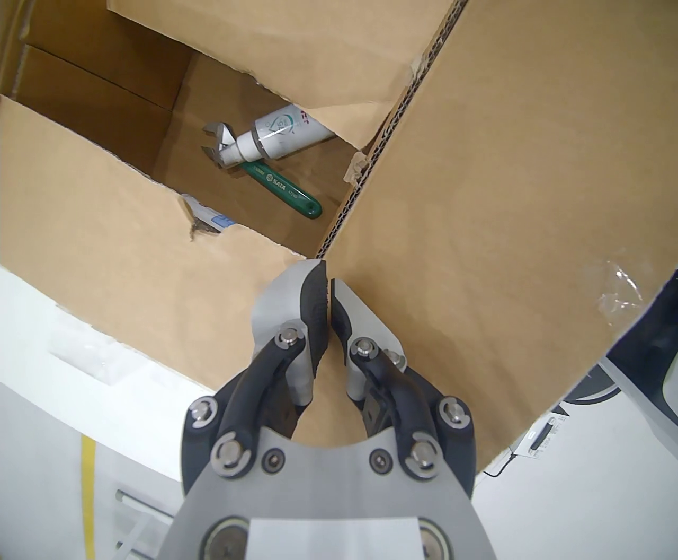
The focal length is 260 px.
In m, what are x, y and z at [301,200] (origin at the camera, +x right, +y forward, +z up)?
(-0.031, 0.283, 0.092)

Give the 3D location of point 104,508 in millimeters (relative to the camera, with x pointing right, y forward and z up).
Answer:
(-1441, 1436, -1449)

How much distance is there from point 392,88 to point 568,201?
111 millimetres

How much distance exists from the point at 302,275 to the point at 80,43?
0.251 m

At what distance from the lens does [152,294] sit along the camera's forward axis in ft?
0.528

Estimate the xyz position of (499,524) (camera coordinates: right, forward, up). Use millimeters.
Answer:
(943, 1275, -1342)

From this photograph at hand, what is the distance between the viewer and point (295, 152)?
27.6 cm

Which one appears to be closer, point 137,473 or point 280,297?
point 280,297

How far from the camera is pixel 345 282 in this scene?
14.0 cm

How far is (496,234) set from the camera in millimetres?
120

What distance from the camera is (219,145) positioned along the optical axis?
10.72 inches

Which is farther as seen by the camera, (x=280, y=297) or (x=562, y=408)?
(x=562, y=408)

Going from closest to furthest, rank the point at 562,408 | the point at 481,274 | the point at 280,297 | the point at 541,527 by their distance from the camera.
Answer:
the point at 280,297 < the point at 481,274 < the point at 562,408 < the point at 541,527

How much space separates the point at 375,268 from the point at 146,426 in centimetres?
50.6

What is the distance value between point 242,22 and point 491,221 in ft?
0.628

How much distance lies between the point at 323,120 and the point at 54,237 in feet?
0.645

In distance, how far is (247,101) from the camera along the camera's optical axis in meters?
0.266

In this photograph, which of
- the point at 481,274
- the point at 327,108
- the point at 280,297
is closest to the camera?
the point at 280,297

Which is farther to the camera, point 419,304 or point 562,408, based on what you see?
point 562,408

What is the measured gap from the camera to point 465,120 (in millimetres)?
114

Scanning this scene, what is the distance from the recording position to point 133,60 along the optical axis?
0.204 m

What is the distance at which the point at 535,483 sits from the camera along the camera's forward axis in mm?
1173

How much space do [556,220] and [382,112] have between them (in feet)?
0.373
